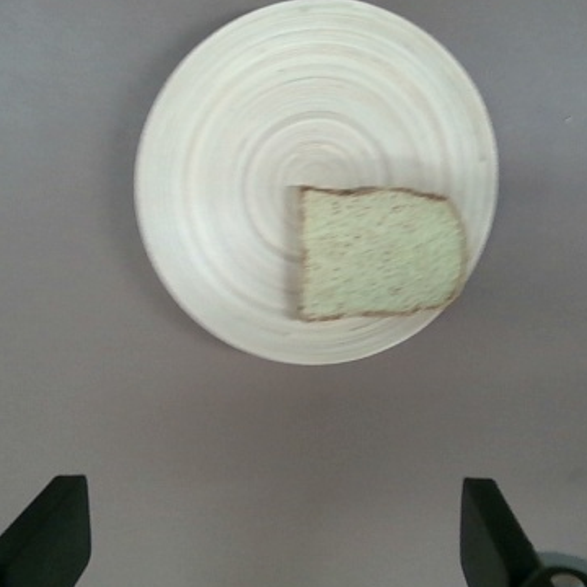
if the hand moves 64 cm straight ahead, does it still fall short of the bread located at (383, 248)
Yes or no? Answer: No.
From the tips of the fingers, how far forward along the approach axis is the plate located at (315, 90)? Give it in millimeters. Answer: Something like 379 mm.
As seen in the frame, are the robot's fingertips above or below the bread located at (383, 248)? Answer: The robot's fingertips appear below the bread located at (383, 248) in the frame.
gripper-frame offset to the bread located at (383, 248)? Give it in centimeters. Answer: Go 6.9 cm right, 5.2 cm up and 38.4 cm forward.
